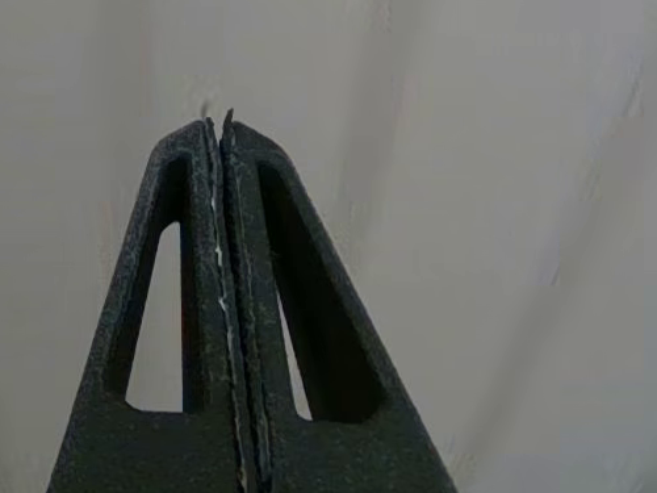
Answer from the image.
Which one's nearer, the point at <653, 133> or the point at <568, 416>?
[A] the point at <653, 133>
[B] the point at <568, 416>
A
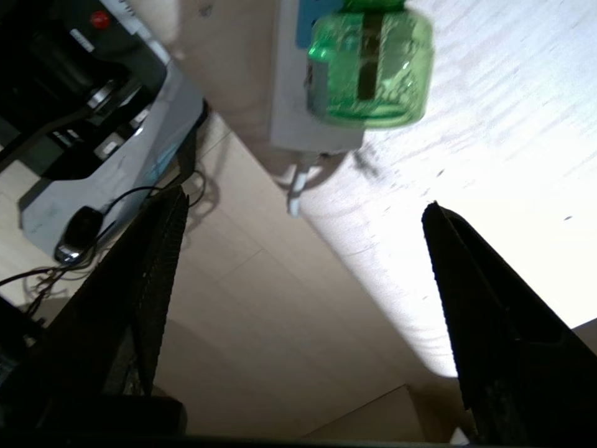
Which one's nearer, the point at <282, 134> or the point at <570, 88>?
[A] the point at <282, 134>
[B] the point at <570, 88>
A
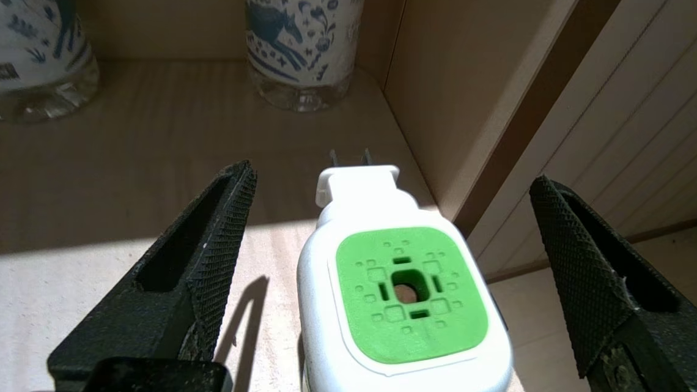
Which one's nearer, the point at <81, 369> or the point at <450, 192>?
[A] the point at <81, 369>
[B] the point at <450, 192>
A
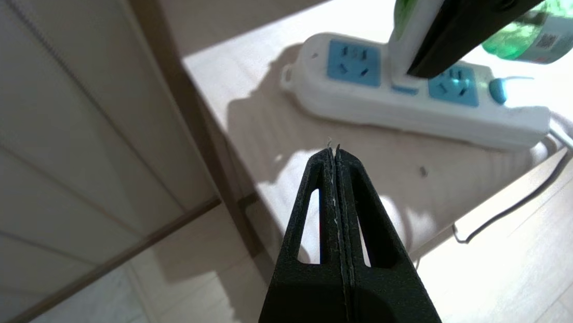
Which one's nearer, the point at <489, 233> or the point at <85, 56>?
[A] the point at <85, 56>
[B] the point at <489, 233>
A
